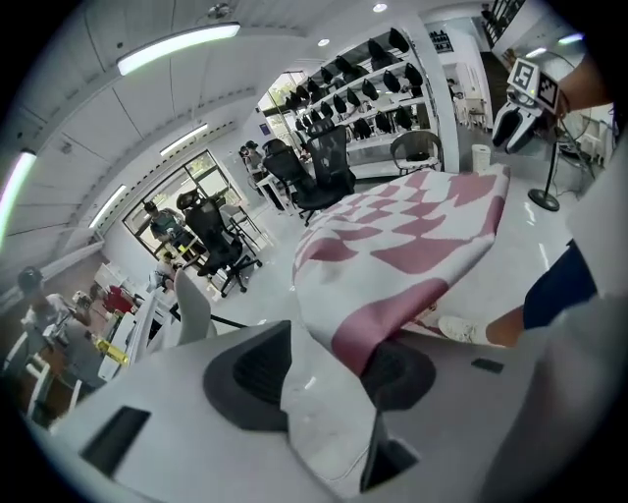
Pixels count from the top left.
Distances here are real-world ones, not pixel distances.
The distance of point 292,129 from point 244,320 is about 6.7 meters.
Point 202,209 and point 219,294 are 1.2 meters apart.
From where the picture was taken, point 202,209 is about 1.2 meters away.
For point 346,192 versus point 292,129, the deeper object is point 292,129.
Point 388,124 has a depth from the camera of 1.3 meters.
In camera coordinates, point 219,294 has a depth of 1.8 meters.
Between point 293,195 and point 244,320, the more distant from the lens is point 293,195.
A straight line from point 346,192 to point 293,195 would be 0.7 meters long.
